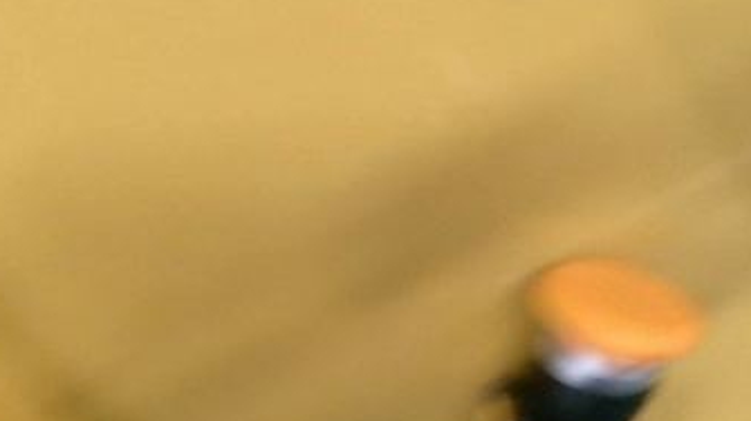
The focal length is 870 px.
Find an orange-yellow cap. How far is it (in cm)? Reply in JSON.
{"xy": [608, 305], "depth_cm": 20.5}
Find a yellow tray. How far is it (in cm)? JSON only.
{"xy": [124, 92], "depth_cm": 21.4}
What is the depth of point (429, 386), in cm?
24.1
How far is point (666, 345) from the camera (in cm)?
19.8
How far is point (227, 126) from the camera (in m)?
0.22
